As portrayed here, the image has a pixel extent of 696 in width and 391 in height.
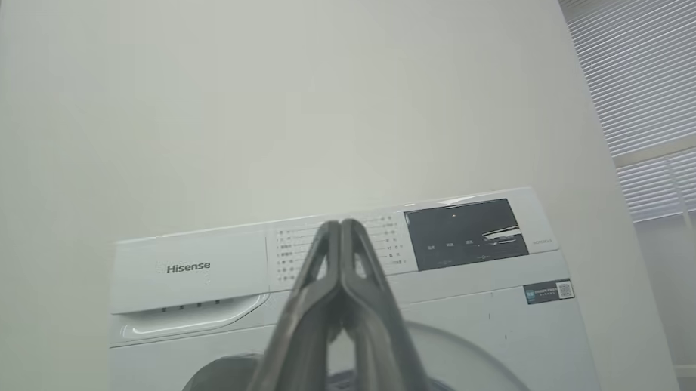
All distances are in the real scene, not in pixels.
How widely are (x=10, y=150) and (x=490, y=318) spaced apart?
1385mm

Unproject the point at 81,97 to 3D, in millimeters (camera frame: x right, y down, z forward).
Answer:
(-833, -307, 1139)

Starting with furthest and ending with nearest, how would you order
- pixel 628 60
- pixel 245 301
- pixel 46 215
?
pixel 628 60, pixel 46 215, pixel 245 301

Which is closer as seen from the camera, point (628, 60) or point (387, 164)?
point (387, 164)

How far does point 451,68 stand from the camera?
4.043 ft

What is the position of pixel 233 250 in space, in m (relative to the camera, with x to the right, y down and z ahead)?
(-0.150, 0.072, 0.481)

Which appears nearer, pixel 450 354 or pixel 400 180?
pixel 450 354

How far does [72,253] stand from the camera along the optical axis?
3.330 feet

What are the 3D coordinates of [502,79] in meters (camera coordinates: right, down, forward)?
(0.510, -0.385, 1.232)

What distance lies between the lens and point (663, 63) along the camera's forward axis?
1445mm

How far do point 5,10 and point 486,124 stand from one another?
1.654m

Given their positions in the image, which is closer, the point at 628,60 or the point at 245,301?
the point at 245,301

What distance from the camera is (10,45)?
46.17 inches

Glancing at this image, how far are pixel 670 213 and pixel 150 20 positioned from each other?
2118mm

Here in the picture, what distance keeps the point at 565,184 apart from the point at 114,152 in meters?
1.392

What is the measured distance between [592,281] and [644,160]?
2.641 ft

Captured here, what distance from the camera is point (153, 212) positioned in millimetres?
1061

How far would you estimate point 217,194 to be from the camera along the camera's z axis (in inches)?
42.70

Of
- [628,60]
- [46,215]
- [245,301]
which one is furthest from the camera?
[628,60]

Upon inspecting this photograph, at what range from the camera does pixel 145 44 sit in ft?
3.934

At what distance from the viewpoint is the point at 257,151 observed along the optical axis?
1.123m

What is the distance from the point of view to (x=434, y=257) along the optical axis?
49.0cm

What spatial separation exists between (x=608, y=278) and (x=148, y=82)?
1.544 meters
